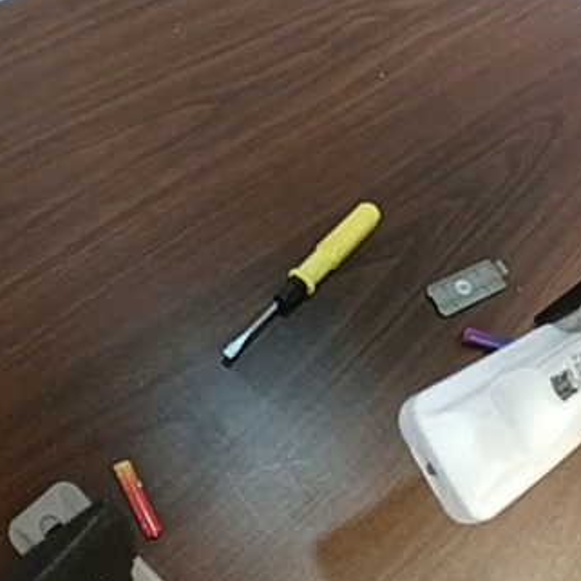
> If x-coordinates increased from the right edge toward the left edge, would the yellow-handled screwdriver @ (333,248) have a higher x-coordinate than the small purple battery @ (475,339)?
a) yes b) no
a
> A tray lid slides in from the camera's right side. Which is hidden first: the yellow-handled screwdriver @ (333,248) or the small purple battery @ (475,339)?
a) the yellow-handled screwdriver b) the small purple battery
b
